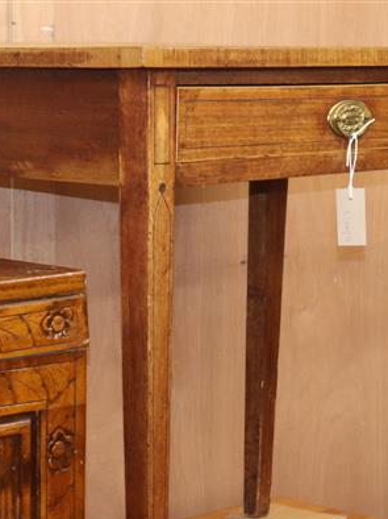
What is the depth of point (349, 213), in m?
3.142
